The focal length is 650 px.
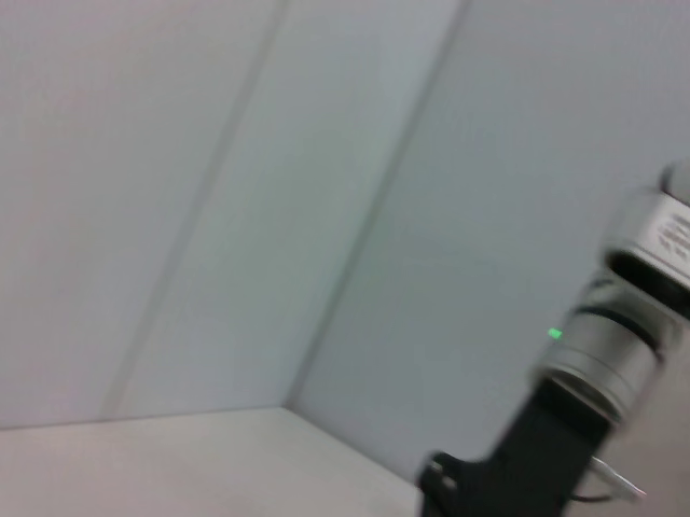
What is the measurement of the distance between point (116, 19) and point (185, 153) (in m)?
0.135

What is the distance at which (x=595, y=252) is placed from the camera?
0.842 meters

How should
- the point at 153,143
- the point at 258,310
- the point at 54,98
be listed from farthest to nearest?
the point at 258,310 → the point at 153,143 → the point at 54,98

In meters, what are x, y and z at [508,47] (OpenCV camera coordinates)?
(0.232, -0.293, 0.903)

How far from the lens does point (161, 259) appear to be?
59.8 cm

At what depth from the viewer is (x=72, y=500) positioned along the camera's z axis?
18.77 inches

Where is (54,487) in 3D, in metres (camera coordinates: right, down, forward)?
(-0.206, 0.164, 0.483)

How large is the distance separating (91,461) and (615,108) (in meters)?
0.728

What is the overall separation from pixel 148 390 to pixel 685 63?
2.429ft

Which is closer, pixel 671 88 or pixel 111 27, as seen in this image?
pixel 111 27

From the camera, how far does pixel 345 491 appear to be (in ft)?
2.478

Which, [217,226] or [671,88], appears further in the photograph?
[671,88]

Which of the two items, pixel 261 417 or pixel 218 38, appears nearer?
pixel 218 38

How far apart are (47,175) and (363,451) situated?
618 mm

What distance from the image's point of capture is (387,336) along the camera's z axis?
3.070ft

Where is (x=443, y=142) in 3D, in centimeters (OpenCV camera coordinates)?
(14.9, -17.0, 93.0)

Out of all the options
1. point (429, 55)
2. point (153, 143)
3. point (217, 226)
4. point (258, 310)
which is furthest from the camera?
point (429, 55)

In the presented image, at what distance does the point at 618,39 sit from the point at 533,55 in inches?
4.13

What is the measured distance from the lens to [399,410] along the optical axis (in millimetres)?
918

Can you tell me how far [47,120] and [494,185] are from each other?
1.999 feet

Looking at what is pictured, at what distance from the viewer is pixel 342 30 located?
69.7 centimetres

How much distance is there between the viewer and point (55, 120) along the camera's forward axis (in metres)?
0.446

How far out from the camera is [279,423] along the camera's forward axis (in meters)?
0.880
